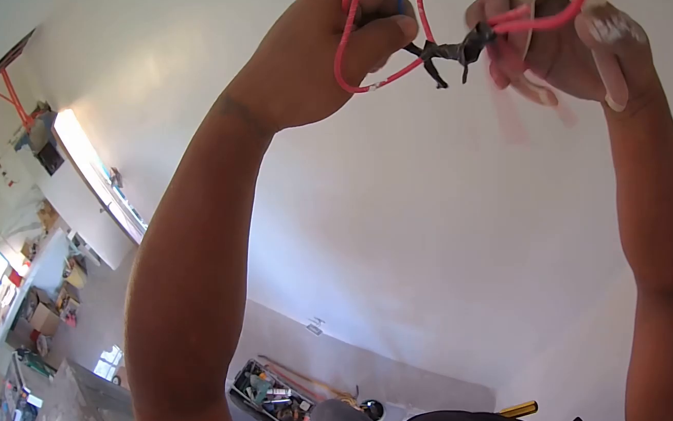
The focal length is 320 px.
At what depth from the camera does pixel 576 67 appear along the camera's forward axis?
154mm

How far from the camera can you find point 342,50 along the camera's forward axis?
0.146 m

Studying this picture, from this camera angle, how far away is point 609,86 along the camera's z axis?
125mm

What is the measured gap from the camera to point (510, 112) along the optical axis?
575mm

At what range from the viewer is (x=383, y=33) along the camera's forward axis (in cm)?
16.1

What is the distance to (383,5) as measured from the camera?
0.547ft

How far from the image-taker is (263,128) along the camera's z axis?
17.1 cm

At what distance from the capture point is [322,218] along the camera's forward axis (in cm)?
126.8
